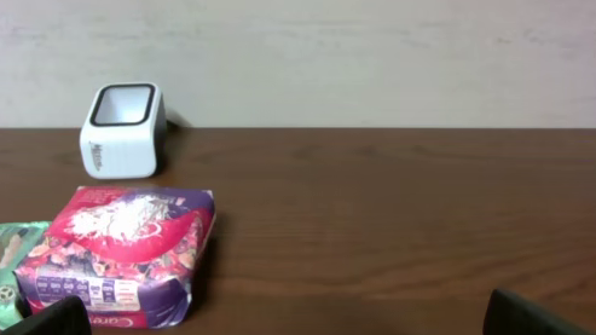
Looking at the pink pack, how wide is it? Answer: My estimate is 12.1 centimeters.
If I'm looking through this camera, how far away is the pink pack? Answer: About 27.8 centimeters.
